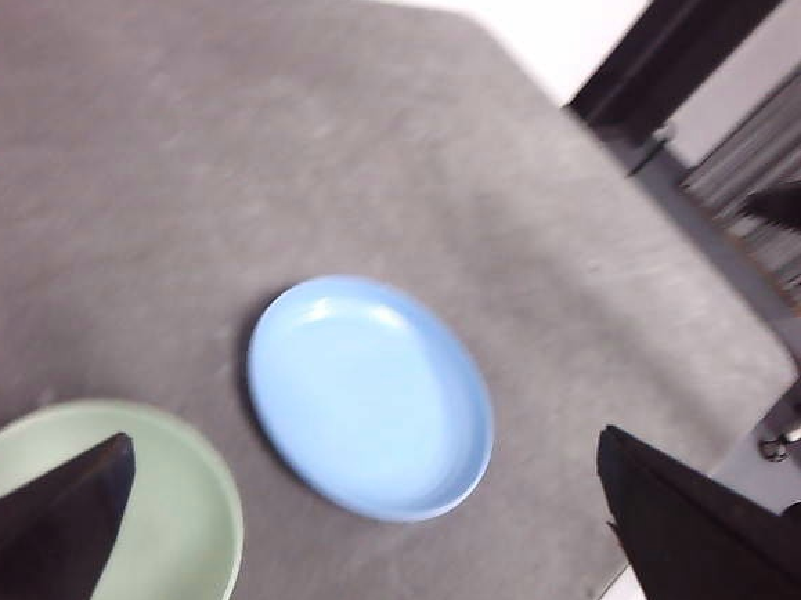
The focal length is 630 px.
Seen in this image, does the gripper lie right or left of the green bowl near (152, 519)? Right.
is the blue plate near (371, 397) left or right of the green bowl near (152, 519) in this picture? Right.
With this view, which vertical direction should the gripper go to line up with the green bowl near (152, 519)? Down.
